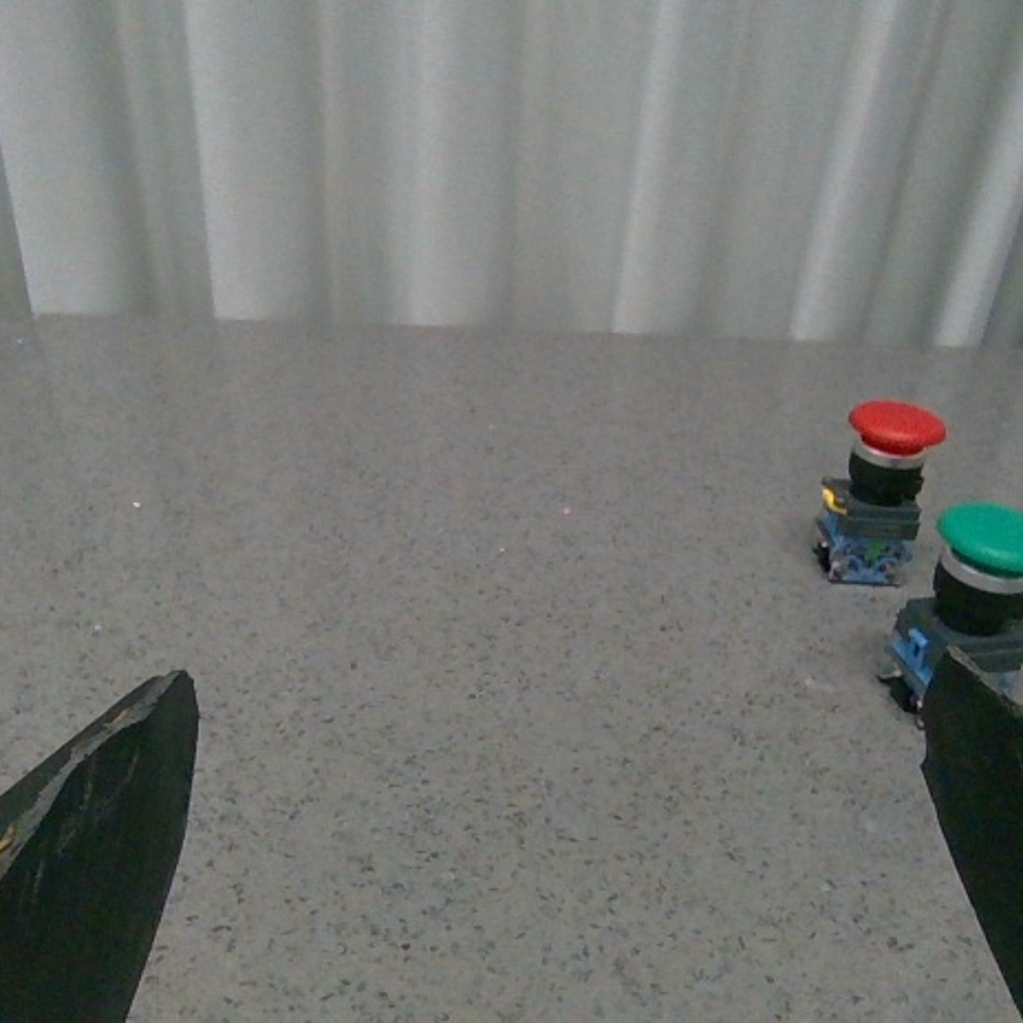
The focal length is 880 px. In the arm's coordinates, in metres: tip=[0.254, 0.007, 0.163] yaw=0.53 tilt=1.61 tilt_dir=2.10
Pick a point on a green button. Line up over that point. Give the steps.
Green button: at (980, 602)
Where the gripper would land: below the image
Gap right in the image ≈ 0.165 m
Gap up in the image ≈ 0.158 m
Image right, in the arm's axes = (cos(yaw), sin(yaw)) = (cos(0.53), sin(0.53)) = (0.863, 0.506)
Image up, in the arm's axes = (-sin(yaw), cos(yaw)) = (-0.506, 0.863)
Move = gap right × image right + gap up × image up = 0.165 × (0.863, 0.506) + 0.158 × (-0.506, 0.863) = (0.062, 0.220) m
New position = tip + move = (0.254, 0.007) + (0.062, 0.220) = (0.316, 0.227) m
Distance to move = √(0.062² + 0.220²) = 0.229 m
Lined up to begin with (within 0.02 m)? 0.229 ≥ 0.02, so no
